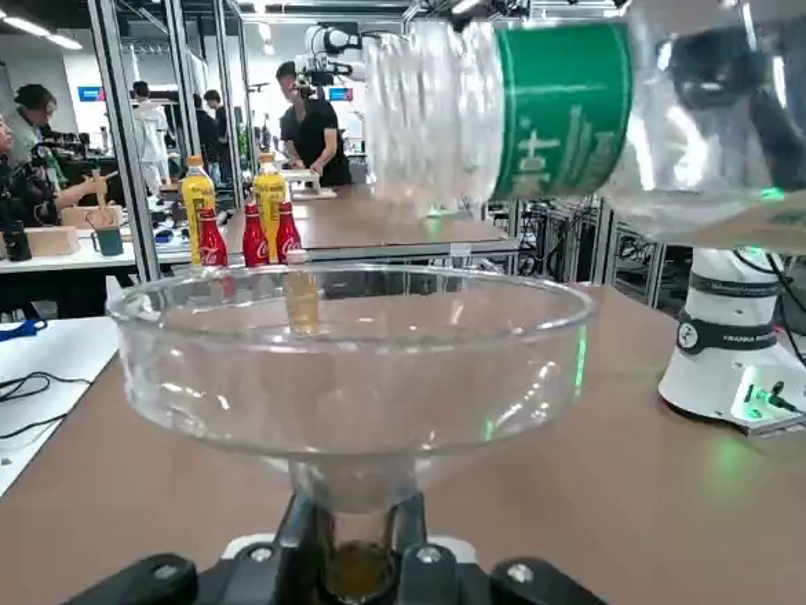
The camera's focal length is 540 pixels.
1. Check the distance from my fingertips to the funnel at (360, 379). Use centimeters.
7.0
